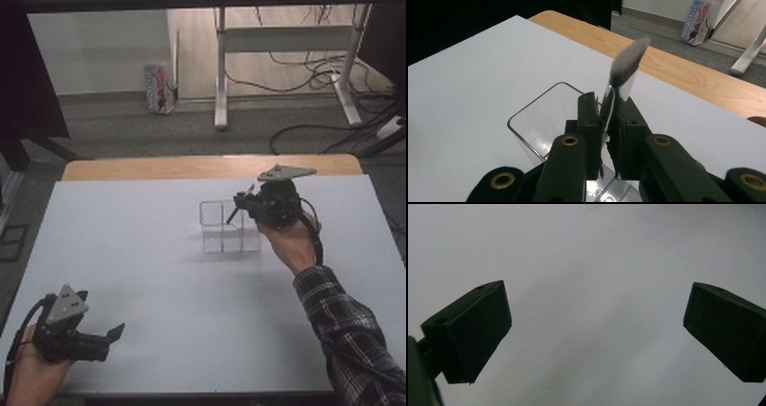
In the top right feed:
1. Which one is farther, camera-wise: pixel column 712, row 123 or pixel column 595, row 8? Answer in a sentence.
I'd go with pixel column 595, row 8.
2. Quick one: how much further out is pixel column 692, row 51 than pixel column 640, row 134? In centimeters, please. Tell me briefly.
138.5 centimeters.
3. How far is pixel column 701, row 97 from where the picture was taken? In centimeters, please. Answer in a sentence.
The depth is 31.3 centimeters.
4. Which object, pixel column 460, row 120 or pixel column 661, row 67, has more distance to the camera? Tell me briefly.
Pixel column 661, row 67, I'd say.
